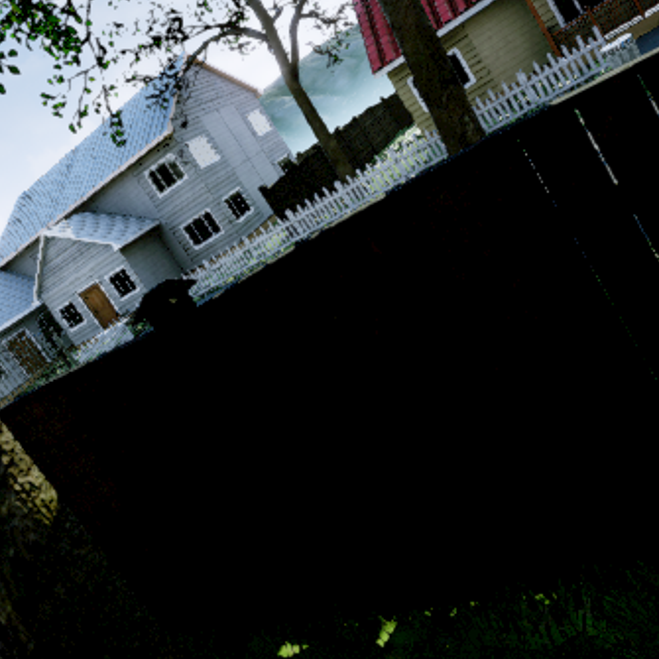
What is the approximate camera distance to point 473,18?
70.0ft

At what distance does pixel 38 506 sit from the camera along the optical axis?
2377 millimetres

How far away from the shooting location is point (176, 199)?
28381mm

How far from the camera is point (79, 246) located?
27.5 m

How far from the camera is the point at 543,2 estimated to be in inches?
782

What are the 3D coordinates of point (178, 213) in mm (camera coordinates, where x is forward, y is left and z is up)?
(28703, 7311, 5583)

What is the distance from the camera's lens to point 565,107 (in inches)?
103

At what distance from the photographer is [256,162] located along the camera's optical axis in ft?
106

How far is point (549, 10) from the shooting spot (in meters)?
19.9

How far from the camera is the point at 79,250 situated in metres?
27.7

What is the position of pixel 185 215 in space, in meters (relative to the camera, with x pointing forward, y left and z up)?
(28.63, 6.91, 5.47)

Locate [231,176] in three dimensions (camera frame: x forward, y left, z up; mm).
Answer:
(29731, 4949, 7573)
